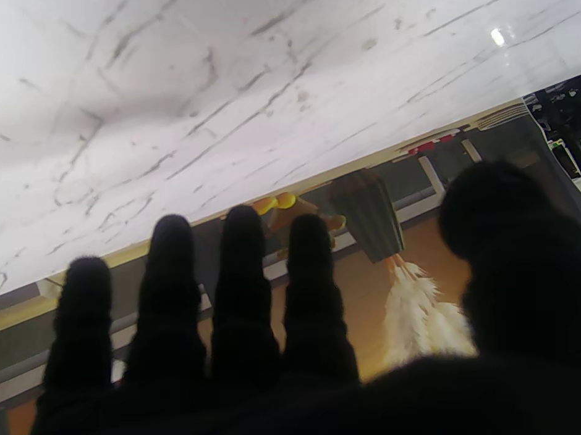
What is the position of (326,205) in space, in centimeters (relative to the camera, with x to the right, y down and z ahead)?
(7.0, -2.4, 71.2)

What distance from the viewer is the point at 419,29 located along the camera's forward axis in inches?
7.02

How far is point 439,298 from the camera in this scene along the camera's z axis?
0.724 meters

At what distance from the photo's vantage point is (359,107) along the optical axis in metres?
0.244

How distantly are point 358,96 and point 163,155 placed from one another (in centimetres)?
12.9

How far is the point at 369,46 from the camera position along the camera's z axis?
0.173 m

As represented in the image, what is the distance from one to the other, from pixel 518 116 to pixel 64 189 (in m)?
0.990

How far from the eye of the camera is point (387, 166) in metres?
0.770

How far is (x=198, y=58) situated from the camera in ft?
0.415

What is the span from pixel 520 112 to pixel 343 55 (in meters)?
0.890

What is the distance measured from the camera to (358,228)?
72.0 cm

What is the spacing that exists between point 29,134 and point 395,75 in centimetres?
20.0

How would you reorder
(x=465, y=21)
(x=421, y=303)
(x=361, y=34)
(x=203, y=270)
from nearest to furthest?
(x=361, y=34) < (x=465, y=21) < (x=203, y=270) < (x=421, y=303)

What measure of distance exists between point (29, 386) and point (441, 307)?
75.7 centimetres

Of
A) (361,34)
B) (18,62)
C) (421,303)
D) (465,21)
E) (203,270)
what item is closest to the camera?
(18,62)

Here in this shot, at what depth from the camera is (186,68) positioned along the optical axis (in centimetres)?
12.9

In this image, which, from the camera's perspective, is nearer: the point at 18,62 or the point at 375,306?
the point at 18,62

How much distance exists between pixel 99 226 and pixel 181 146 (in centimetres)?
12.1

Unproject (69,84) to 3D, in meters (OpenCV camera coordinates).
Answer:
(-0.077, -0.047, 0.108)

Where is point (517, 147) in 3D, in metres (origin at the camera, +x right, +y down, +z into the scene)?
(0.524, -0.163, 0.854)

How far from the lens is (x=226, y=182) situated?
28.5 centimetres

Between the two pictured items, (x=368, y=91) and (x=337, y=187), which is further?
(x=337, y=187)

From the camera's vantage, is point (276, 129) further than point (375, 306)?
No
